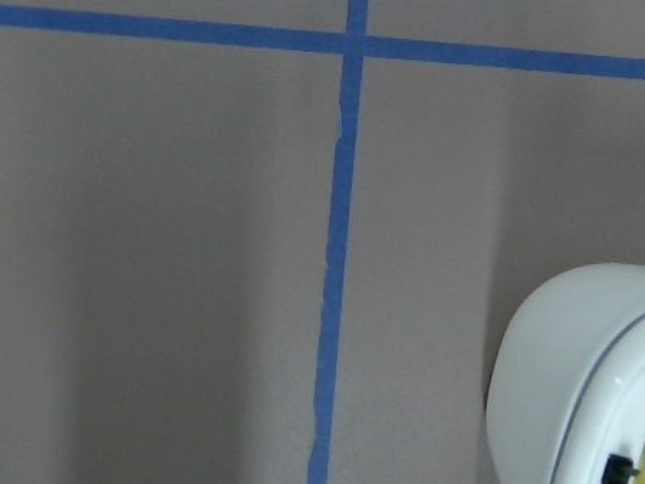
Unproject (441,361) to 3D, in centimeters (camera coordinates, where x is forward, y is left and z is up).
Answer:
(33.2, -6.0, -6.0)

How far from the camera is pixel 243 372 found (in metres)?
0.337

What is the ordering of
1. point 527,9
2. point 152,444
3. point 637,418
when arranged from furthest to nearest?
1. point 152,444
2. point 527,9
3. point 637,418

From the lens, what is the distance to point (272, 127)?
0.325 metres

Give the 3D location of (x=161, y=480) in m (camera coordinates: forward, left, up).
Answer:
(0.343, 0.080, -0.119)

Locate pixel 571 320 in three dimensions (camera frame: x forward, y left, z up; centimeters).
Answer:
(24.0, -9.2, -2.9)

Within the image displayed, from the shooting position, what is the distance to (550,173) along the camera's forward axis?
0.321 metres

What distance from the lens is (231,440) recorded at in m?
0.340

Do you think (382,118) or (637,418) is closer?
(637,418)

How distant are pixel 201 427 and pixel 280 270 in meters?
0.088

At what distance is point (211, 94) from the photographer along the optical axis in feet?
1.066

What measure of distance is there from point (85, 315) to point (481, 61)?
9.11 inches

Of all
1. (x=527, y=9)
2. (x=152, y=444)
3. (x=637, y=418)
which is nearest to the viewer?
(x=637, y=418)

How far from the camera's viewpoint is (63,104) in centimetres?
32.9

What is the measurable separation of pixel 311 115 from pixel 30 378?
0.622ft

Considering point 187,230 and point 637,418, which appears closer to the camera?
point 637,418

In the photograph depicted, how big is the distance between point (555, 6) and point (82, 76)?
9.13 inches

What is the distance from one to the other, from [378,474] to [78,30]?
26.3 centimetres

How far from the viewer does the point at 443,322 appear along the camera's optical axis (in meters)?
0.330

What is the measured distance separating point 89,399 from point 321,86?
0.631 feet

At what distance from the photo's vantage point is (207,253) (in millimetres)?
332

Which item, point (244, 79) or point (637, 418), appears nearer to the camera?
point (637, 418)

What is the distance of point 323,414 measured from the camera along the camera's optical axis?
13.27 inches
